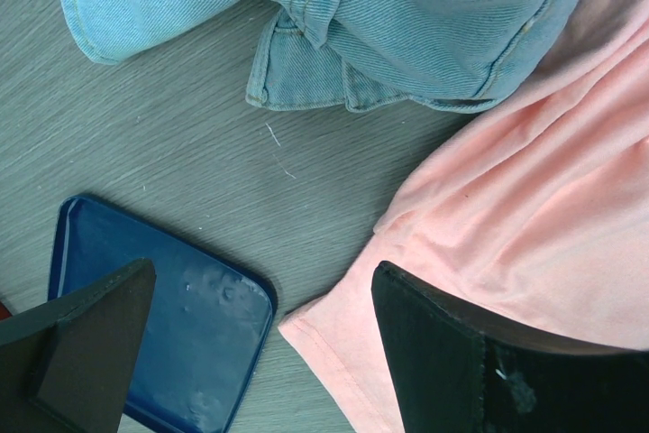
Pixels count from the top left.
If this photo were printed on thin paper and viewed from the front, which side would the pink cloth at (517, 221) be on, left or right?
right
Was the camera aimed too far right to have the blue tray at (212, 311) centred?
yes
